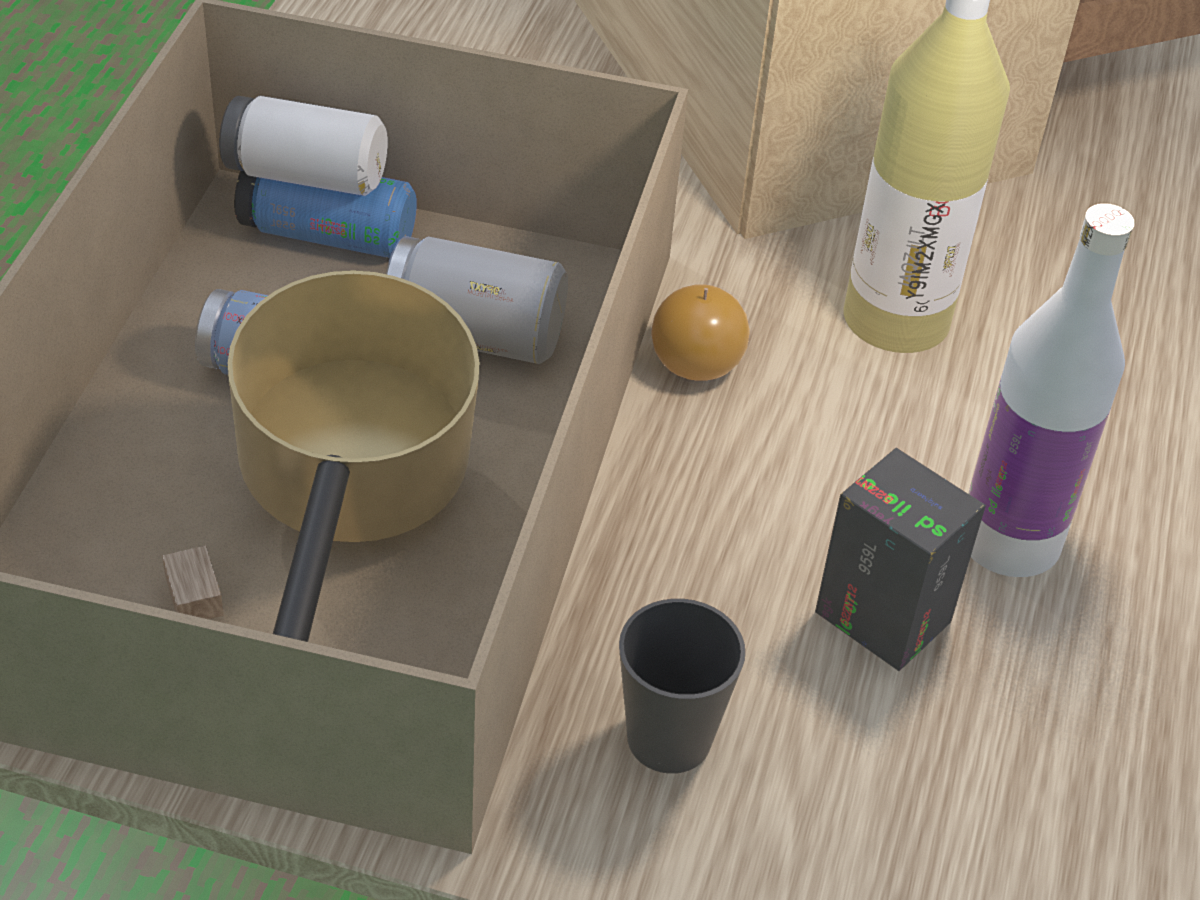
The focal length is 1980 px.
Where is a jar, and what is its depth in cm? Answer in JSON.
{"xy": [303, 144], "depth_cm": 153.7}
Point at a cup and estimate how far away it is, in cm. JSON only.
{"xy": [681, 665], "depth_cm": 130.2}
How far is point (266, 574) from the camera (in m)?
1.384
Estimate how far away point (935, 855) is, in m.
1.260
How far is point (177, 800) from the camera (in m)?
1.255
